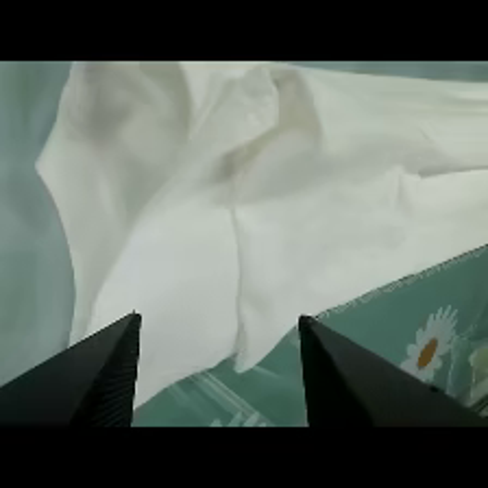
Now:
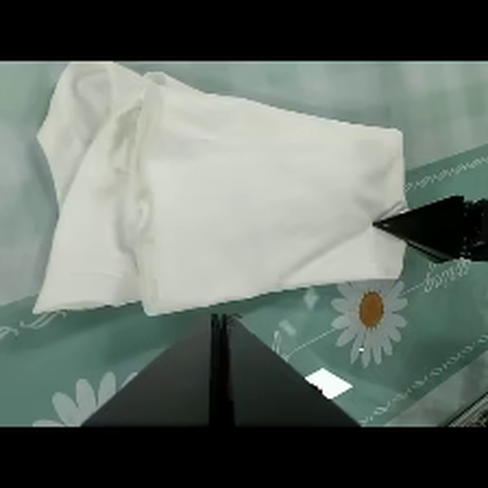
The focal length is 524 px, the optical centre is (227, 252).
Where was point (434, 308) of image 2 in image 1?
[464, 354]
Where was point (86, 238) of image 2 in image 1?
[267, 278]
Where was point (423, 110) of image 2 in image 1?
out of view
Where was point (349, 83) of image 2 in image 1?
out of view
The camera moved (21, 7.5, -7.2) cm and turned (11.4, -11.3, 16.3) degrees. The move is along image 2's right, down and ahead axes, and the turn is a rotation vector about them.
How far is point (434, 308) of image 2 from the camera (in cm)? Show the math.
Same point in image 1: (464, 354)
Lens distortion: small
Without the rotation = (464, 354) rotated by (-11.4, 11.3, -16.3) degrees = (659, 386)
Shift in x = 659 − 434 = 225 px
Pixels from centre = 659 − 227 = 432 px
Depth = (focal length × move right − pixels from centre × move ahead) / shift = (524 × 21 − 432 × (-7.2)) / 225 = (11004 − (-3110.4)) / 225 = 14114.4 / 225 = 62.7 cm
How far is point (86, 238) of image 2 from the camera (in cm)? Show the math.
Same point in image 1: (267, 278)
Lens distortion: small
Without the rotation = (267, 278) rotated by (-11.4, 11.3, -16.3) degrees = (397, 358)
Shift in x = 397 − 86 = 311 px
Pixels from centre = 397 − 227 = 170 px
Depth = (focal length × move right − pixels from centre × move ahead) / shift = (524 × 21 − 170 × (-7.2)) / 311 = (11004 − (-1224)) / 311 = 12228 / 311 = 39.3 cm
